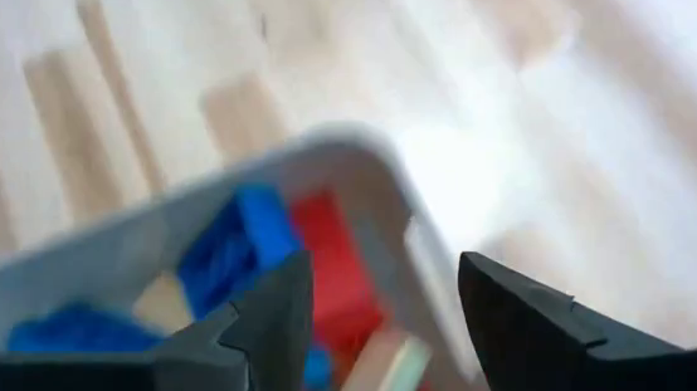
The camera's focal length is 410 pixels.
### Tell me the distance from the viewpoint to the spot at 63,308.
about 17.4 centimetres

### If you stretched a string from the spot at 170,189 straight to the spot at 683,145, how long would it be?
about 28.4 centimetres

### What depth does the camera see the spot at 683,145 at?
about 22.1 centimetres

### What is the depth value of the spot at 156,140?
about 23.3 centimetres

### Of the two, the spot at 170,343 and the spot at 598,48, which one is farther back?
the spot at 598,48

